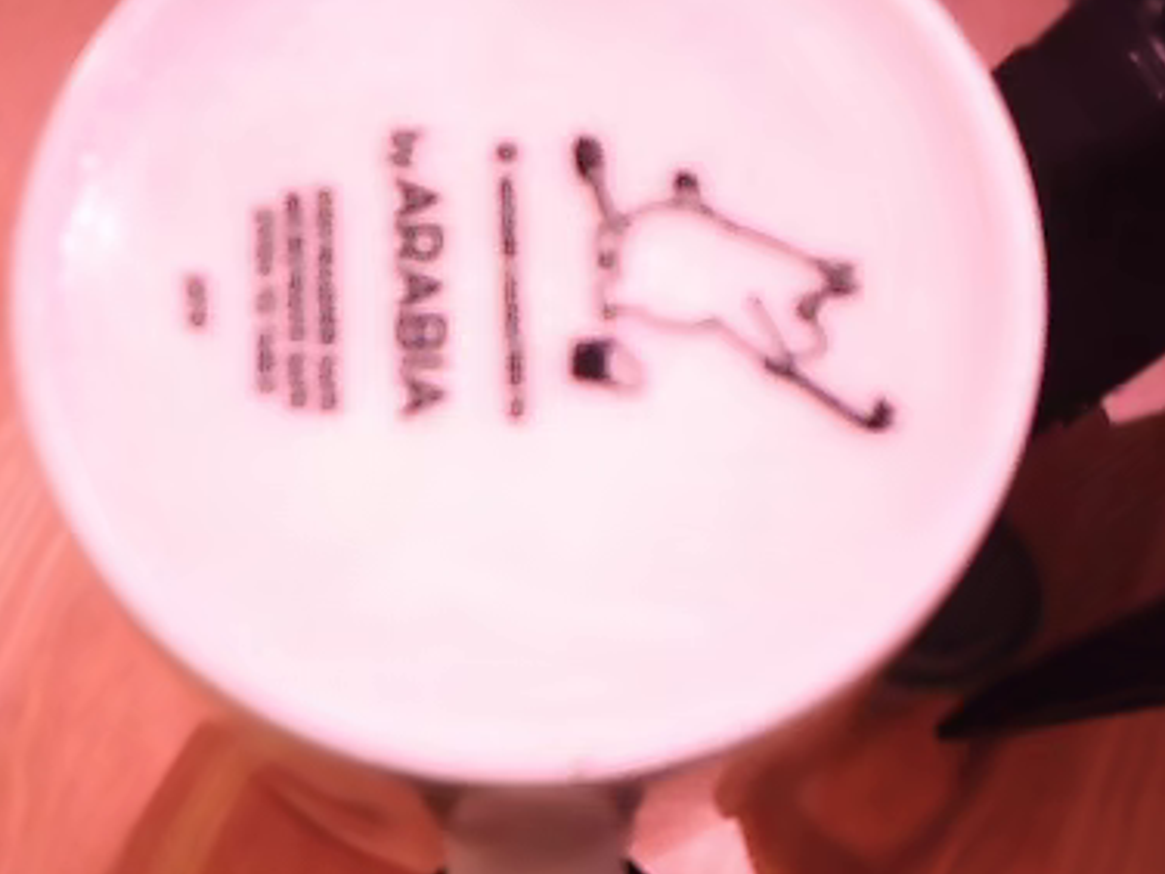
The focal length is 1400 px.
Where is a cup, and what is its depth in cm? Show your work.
Location: (534, 286)
Opposite edges: (196, 672), (1022, 158)
Span in pixels = √((1022 − 196)² + (672 − 158)²) = 973 px
Physical span ≈ 6.7 cm
Distance from the camera = focal length × physical span ÷ span in pixels = 1400 × 6.7 ÷ 973 = 9.6 cm
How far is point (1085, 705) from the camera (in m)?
0.22
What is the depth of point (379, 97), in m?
0.10
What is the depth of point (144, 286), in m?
0.10
